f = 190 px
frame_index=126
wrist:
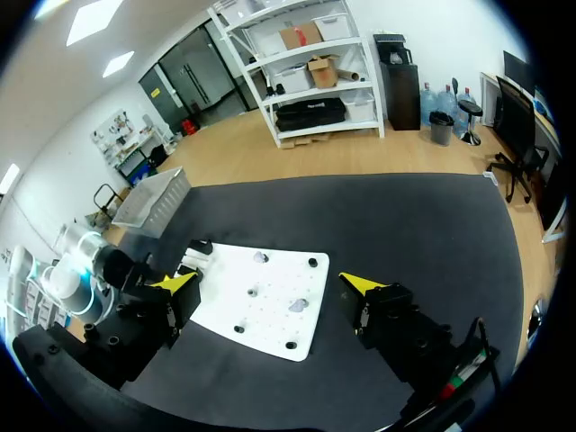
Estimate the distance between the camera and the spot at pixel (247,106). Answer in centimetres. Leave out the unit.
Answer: 357.4
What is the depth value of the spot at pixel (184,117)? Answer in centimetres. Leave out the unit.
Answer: 409.0
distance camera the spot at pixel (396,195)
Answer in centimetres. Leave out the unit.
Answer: 28.8
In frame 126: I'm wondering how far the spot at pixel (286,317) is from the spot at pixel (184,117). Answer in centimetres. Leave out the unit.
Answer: 519.2
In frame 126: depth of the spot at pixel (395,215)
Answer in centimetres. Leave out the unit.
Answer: 26.6
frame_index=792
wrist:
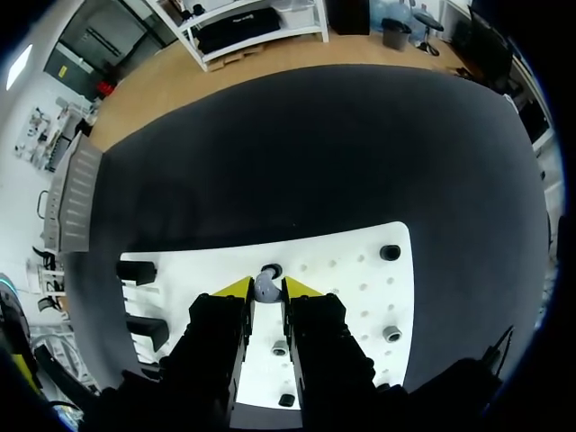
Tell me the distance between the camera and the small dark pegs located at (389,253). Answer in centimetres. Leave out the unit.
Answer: 10.5
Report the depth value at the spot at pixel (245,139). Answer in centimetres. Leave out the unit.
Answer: 16.5
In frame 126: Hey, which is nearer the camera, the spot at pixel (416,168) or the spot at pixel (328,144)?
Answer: spot at pixel (416,168)
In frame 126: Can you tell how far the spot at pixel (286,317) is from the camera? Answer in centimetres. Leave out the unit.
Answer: 22.8
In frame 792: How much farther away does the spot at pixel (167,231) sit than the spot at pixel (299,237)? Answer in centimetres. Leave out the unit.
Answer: 3.3
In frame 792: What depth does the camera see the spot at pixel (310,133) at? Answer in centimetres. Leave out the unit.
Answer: 15.0
